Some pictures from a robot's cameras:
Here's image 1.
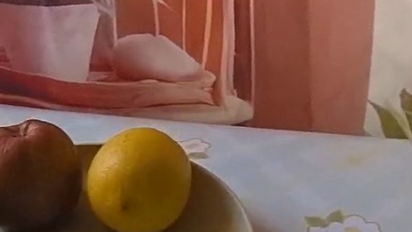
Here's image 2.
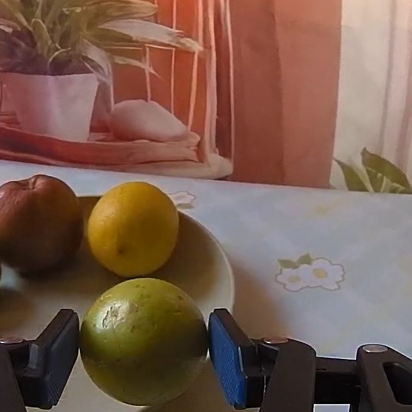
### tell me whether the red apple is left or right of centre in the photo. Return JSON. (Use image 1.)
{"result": "left"}

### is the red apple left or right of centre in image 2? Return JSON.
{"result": "left"}

